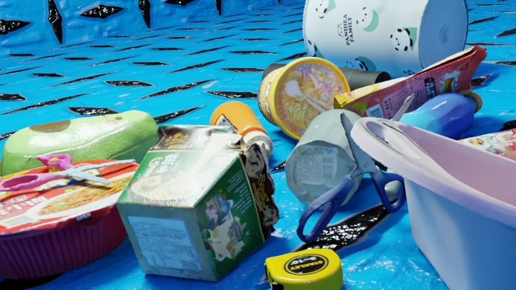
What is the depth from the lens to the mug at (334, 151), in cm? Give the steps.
Edge pixels: (342, 109), (343, 205)
Physical size across the view: about 10.5 cm
Size in pixels = sqrt((343 - 342)^2 + (205 - 109)^2) = 96 px
Focal length: about 640 px
Depth = focal length * physical size / size in pixels = 640 * 10.5 / 96 = 70.0 cm
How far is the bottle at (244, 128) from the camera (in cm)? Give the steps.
Edge pixels: (212, 111), (273, 149)
Physical size across the view: about 9.6 cm
Size in pixels = sqrt((273 - 212)^2 + (149 - 111)^2) = 72 px
Depth = focal length * physical size / size in pixels = 640 * 9.6 / 72 = 85.3 cm
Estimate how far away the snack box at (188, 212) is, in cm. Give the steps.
Edge pixels: (117, 206), (278, 207)
Physical size across the view: about 14.5 cm
Size in pixels = sqrt((278 - 117)^2 + (207 - 206)^2) = 161 px
Depth = focal length * physical size / size in pixels = 640 * 14.5 / 161 = 57.6 cm
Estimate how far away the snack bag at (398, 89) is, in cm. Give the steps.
Edge pixels: (334, 107), (486, 51)
Physical size across the view: about 22.1 cm
Size in pixels = sqrt((486 - 334)^2 + (107 - 51)^2) = 162 px
Depth = focal length * physical size / size in pixels = 640 * 22.1 / 162 = 87.3 cm
